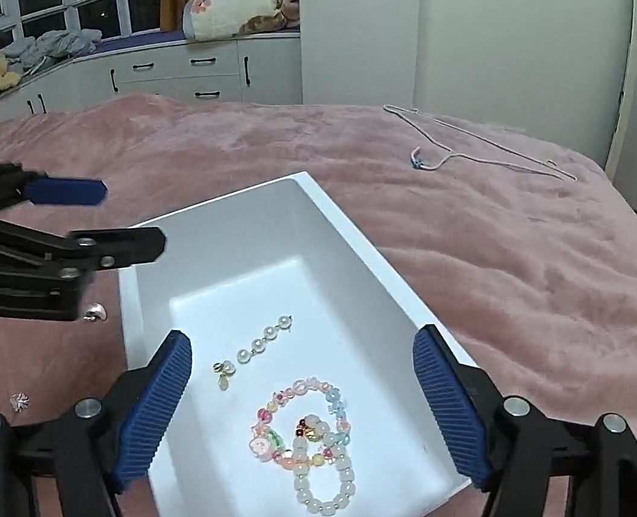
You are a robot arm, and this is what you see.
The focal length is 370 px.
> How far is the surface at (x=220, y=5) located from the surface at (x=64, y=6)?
1.778 m
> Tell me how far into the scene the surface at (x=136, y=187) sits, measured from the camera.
0.482 m
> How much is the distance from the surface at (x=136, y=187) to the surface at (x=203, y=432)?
0.371 m
